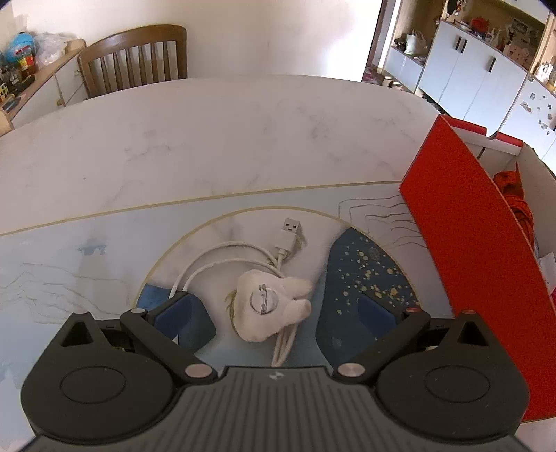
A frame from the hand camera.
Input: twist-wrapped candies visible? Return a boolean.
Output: False
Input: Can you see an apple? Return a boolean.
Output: False
Input: Locate the table with one point. If something is missing from the image, reply "None".
Output: (209, 139)
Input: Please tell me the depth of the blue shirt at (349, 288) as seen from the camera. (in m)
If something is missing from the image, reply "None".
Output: None
